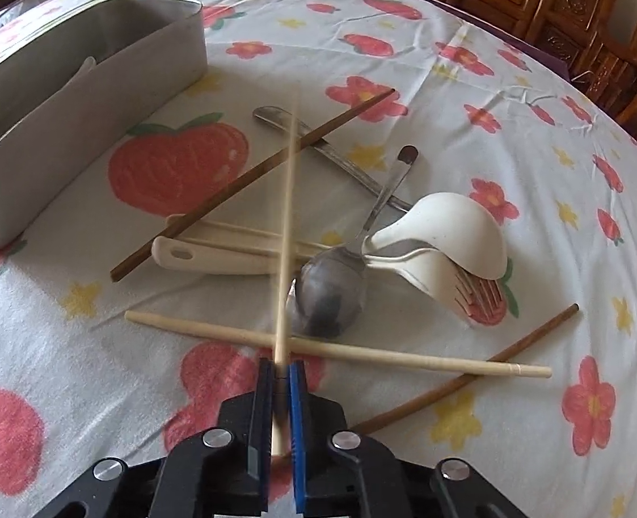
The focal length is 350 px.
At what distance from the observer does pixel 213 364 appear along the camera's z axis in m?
0.126

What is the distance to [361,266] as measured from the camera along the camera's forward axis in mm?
144

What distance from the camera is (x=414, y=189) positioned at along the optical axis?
0.618ft

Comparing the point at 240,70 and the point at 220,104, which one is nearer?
the point at 220,104

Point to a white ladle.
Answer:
(447, 237)

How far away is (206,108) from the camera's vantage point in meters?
0.200

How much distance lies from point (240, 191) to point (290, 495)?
0.453 ft

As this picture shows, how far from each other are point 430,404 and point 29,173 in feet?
0.710

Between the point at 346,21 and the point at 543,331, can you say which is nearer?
the point at 543,331

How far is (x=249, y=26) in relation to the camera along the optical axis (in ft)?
0.898

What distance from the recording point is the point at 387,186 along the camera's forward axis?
18.5 centimetres

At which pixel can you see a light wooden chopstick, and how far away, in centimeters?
(287, 220), 16.0 centimeters

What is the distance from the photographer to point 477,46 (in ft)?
1.129

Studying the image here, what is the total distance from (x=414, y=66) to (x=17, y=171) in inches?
12.01

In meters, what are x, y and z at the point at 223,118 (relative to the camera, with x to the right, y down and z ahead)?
(-0.056, -0.087, 0.197)

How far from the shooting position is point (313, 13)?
310mm

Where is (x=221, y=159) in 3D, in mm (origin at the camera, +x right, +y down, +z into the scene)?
(-51, -55, 179)

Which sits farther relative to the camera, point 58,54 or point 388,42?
point 388,42

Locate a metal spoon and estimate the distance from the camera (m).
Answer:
[330,288], 0.135 m

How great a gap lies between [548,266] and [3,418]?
297mm
